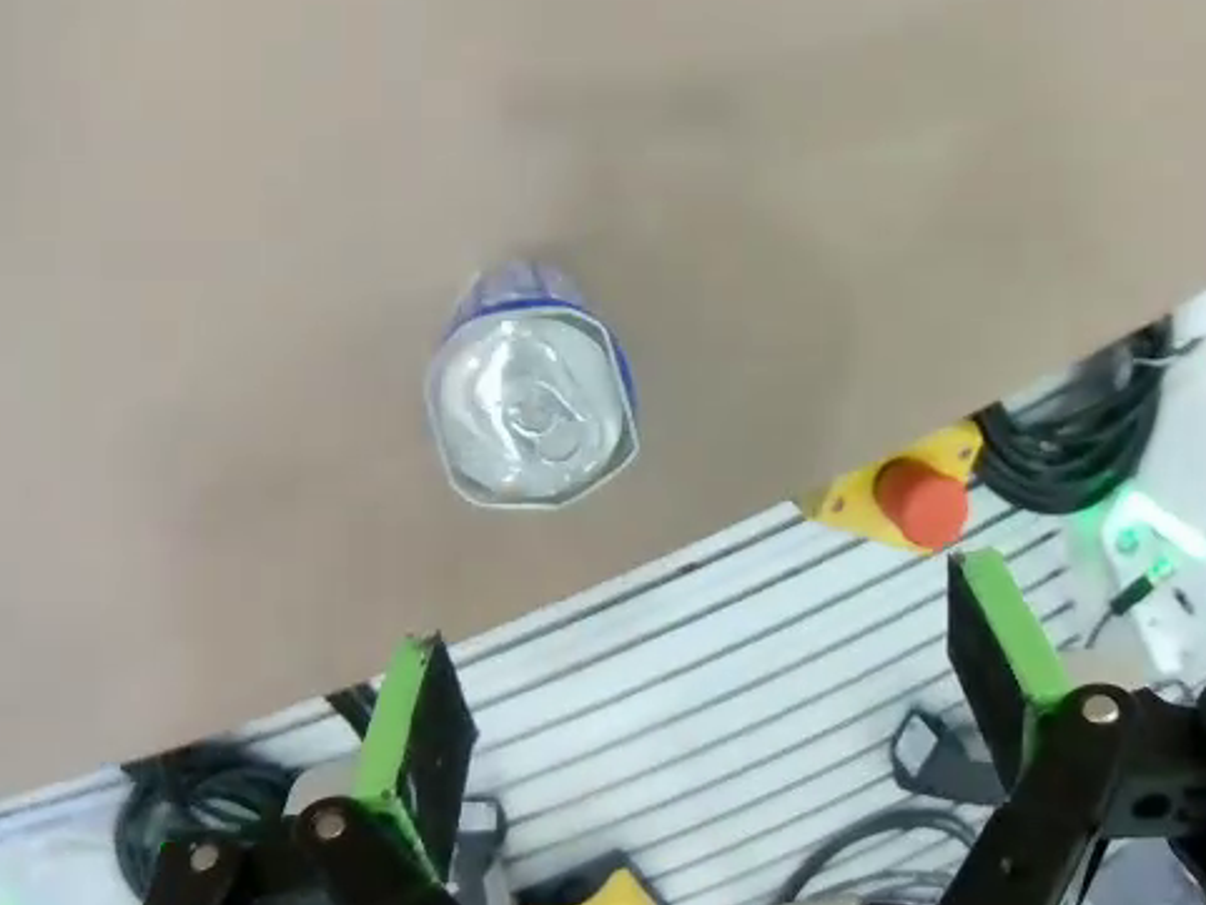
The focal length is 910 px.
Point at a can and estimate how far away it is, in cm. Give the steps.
Location: (530, 384)
Edge pixels: (430, 414), (625, 357)
Span in the image = √((625 - 430)² + (414 - 357)²) = 203 px
Actual span ≈ 5.2 cm
Distance = focal length × actual span / span in the image = 910 × 5.2 / 203 = 23.3 cm
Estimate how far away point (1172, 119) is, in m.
0.395
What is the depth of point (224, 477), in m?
0.313
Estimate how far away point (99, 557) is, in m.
0.305
